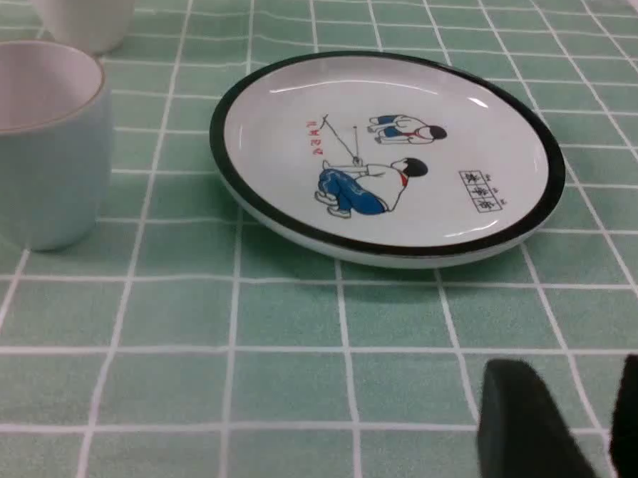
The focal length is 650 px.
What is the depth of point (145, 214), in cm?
32.4
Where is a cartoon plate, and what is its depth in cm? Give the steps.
Position in the image: (387, 159)
Edge pixels: (210, 138), (563, 182)
Span in pixels = √((563 − 210)² + (182 − 138)²) = 356 px
True span ≈ 18.7 cm
Depth = focal length × true span / span in pixels = 650 × 18.7 / 356 = 34.1 cm
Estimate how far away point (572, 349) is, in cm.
28.8
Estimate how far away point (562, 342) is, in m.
0.29
